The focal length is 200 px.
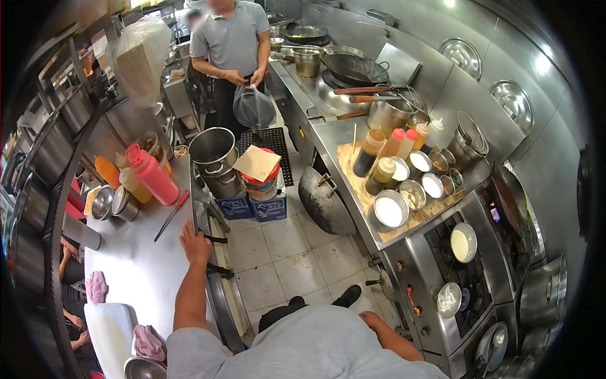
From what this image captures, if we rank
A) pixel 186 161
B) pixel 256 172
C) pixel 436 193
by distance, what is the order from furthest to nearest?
pixel 256 172 > pixel 186 161 > pixel 436 193

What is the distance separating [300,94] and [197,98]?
1.623m

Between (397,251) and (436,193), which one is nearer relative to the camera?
(436,193)

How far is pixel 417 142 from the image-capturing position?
73.6 centimetres

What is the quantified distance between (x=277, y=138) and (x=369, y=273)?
1.537 meters

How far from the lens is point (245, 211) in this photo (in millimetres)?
1381

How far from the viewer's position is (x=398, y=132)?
26.04 inches

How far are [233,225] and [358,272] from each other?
1.023 metres

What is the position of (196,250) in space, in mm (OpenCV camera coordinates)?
(-303, 177, 511)

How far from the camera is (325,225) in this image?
111.3cm

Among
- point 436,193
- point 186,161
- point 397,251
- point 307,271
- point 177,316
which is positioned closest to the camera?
point 177,316

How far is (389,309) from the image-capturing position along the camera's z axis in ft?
3.637

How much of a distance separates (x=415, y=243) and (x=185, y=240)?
2.900 ft

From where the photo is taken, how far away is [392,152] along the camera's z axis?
0.749 m

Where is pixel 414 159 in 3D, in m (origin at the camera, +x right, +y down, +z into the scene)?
(0.508, -0.139, 0.717)

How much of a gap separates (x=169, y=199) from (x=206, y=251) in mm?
237

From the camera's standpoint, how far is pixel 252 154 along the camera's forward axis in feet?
3.410

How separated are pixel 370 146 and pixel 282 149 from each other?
1.323m

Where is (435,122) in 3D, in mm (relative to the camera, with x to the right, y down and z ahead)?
(609, -303, 650)

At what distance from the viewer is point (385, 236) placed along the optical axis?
2.106 ft

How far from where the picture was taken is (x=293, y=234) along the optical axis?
1.425 meters

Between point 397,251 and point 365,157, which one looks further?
point 397,251
